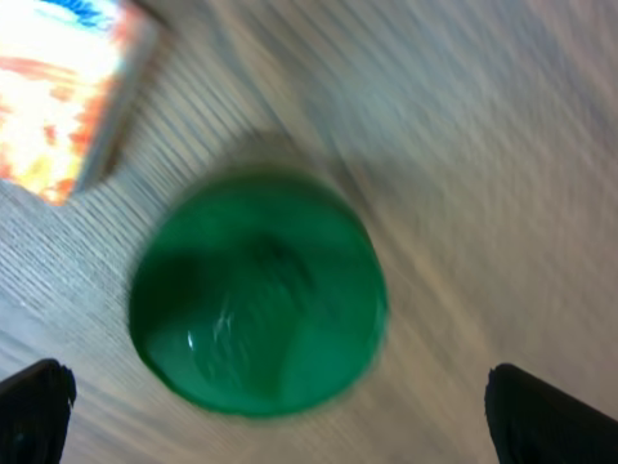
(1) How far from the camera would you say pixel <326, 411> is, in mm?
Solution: Maybe 220 millimeters.
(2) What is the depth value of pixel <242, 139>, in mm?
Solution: It's about 170 millimeters away.
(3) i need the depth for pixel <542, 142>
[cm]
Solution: I'd say 17.7 centimeters.
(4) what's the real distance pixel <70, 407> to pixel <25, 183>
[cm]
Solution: About 8.8 centimeters.
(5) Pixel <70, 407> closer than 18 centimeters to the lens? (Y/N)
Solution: Y
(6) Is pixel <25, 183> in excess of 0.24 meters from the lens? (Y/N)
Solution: N
